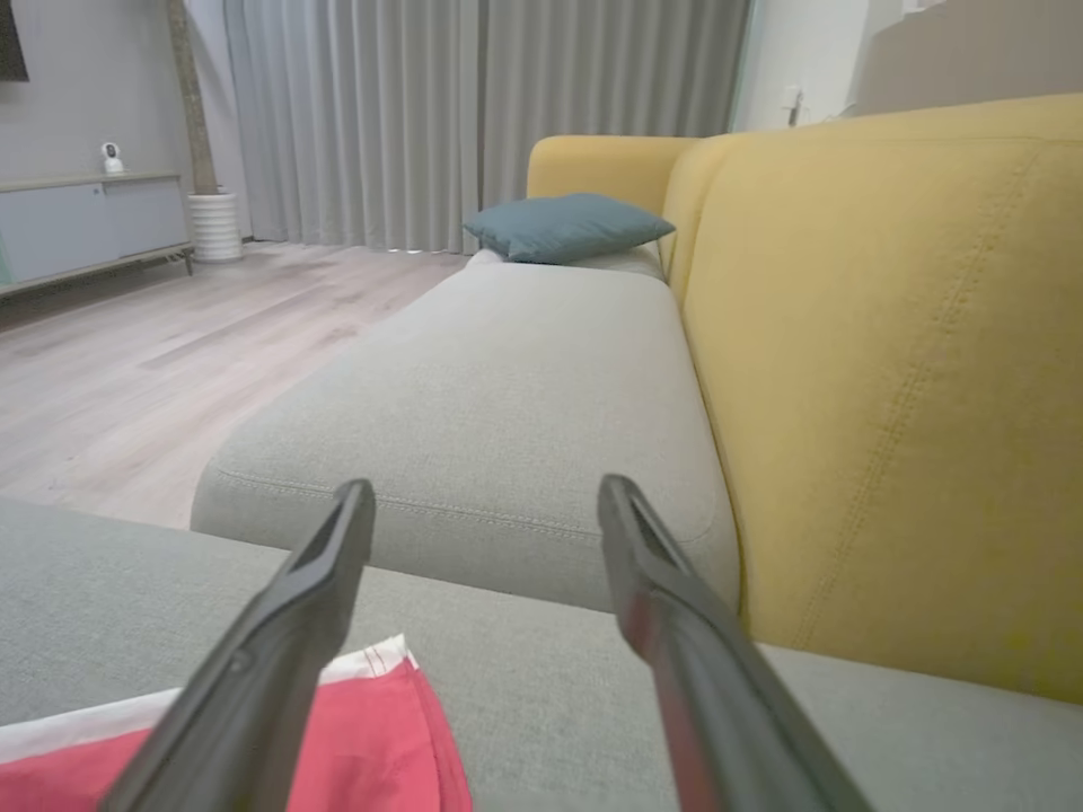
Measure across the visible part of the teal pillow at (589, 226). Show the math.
Actual size ≈ 53.3 cm
Opposite edges: (476, 236), (665, 220)
Size in pixels = sqrt((665 - 476)^2 + (236 - 220)^2) = 190 px
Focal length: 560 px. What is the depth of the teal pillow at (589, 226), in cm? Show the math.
Distance = focal length * actual size / size in pixels = 560 * 53.3 / 190 = 157.1 cm
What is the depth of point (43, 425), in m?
1.374
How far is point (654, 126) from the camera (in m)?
3.086
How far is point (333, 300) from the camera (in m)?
2.490
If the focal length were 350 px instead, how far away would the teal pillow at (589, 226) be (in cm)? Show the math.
Distance = focal length * actual size / size in pixels = 350 * 53.3 / 190 = 98.2 cm
